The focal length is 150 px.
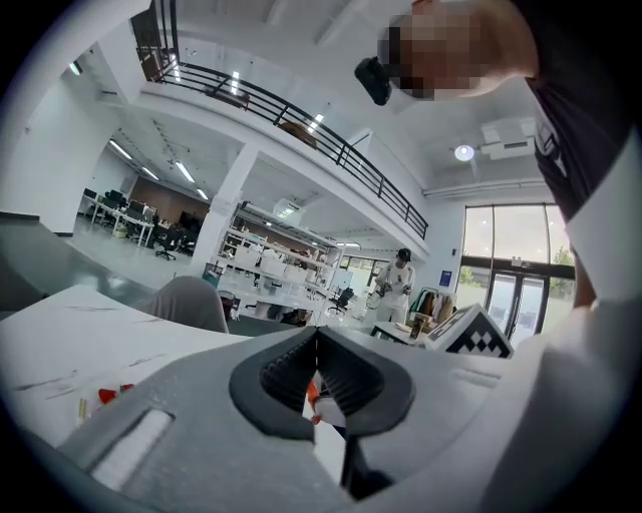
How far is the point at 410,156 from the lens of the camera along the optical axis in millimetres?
3806

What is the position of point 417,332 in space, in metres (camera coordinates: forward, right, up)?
(1.098, 0.862, -0.678)

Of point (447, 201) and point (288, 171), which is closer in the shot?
point (288, 171)

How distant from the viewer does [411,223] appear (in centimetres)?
417.2

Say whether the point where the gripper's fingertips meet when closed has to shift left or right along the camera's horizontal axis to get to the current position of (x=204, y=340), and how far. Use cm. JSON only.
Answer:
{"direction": "left", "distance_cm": 33.4}

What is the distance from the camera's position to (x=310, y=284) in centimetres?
261.1

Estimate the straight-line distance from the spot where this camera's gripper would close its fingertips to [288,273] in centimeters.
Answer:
227.9

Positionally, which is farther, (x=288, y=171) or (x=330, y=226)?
(x=330, y=226)

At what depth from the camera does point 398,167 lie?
148.45 inches

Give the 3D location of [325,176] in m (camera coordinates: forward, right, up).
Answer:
(2.324, 0.112, 1.280)

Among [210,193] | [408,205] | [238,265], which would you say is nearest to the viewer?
[238,265]

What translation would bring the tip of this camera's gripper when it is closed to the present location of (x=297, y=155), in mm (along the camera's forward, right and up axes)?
(1957, -332, 1569)

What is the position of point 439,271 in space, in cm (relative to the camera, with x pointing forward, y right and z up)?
(375.8, 356.5, -48.5)

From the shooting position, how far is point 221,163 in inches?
108.86

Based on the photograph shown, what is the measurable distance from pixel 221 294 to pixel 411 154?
19.425ft

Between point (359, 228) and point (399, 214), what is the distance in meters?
1.191

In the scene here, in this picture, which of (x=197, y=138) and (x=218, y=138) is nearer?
(x=218, y=138)

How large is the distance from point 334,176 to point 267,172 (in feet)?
4.788

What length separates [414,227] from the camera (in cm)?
420.8

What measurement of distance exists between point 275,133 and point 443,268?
514.7cm

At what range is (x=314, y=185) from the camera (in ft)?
7.849

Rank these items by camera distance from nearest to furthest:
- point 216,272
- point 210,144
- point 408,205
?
point 216,272, point 210,144, point 408,205

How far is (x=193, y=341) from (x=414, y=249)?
461.4cm

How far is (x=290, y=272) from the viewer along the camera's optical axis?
7.661 ft

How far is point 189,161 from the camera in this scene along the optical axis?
9.358 ft

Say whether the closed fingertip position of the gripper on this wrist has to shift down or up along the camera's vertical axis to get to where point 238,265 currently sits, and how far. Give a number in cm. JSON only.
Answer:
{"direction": "down", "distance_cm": 8.8}

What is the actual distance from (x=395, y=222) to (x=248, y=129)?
330.8cm
